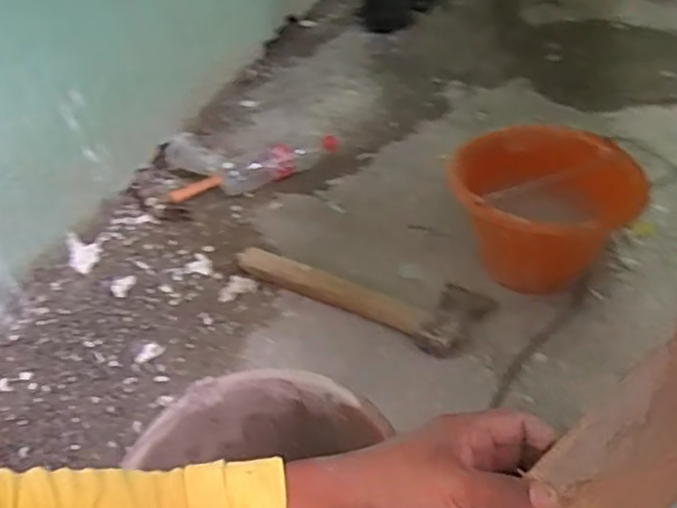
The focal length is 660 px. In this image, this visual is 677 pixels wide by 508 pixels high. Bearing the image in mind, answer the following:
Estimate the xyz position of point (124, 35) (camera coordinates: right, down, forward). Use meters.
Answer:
(-0.400, -0.408, 1.236)

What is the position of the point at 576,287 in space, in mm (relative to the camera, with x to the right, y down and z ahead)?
(345, 48, 950)

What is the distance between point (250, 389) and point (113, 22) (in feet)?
2.768

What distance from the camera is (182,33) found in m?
1.370

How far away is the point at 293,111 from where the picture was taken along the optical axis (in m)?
1.405

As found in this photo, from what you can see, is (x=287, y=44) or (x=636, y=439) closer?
(x=636, y=439)

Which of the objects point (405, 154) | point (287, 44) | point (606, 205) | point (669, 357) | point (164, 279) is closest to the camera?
point (669, 357)

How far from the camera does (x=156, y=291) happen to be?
0.994m

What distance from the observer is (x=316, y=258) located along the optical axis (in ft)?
3.315

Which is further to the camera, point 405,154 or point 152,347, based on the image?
point 405,154

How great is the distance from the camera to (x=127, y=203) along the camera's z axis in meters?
1.140

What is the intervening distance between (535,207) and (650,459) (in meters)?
0.457

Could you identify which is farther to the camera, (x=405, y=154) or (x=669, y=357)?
(x=405, y=154)

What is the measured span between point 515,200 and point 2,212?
67.5 centimetres

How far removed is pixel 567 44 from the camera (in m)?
1.584

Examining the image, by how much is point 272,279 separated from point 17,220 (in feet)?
1.188

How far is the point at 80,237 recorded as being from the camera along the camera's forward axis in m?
1.065

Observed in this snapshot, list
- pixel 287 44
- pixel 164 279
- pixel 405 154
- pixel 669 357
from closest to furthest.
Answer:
pixel 669 357 < pixel 164 279 < pixel 405 154 < pixel 287 44

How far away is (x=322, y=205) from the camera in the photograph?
113.9 centimetres

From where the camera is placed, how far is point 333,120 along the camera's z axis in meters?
1.361

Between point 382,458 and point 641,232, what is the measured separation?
790 millimetres

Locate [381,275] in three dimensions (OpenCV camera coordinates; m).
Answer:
(0.064, 0.032, 0.982)

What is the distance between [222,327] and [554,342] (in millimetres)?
453
